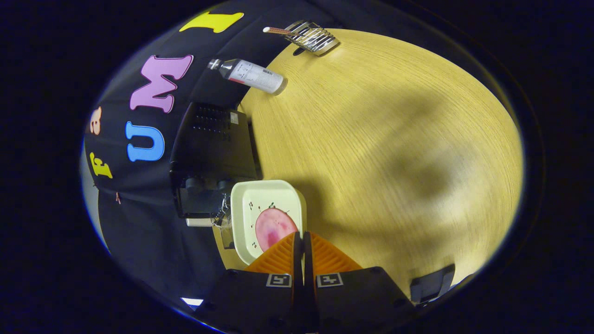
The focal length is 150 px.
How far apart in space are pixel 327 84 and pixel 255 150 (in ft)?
0.822

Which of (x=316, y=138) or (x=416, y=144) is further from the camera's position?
(x=316, y=138)

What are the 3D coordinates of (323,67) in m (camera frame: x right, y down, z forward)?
(0.040, -0.223, 0.213)

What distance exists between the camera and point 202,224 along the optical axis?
61.3 cm

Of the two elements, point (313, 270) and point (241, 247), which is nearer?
point (313, 270)

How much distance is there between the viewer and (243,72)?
23.2 centimetres

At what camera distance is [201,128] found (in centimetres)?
26.3

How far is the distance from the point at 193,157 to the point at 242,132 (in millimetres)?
155

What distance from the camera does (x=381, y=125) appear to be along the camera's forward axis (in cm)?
15.0

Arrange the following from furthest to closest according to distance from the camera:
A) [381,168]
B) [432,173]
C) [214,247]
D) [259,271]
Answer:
[214,247] > [381,168] > [432,173] > [259,271]

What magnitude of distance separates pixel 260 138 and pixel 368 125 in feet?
0.865

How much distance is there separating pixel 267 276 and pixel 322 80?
0.971ft

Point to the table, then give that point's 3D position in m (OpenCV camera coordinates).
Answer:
(394, 139), at (0.101, -0.042, 0.140)

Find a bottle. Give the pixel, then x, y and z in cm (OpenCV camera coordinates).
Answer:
[248, 74], at (-11.3, -23.8, 24.2)

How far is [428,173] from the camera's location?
11.3 cm

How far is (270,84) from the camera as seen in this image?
281mm

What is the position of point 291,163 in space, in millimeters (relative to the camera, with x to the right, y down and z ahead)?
(-18, -19, 265)

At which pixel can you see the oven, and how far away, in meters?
(210, 152), 0.251 meters

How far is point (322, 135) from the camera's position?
8.52 inches

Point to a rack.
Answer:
(312,37)

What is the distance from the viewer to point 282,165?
0.930ft
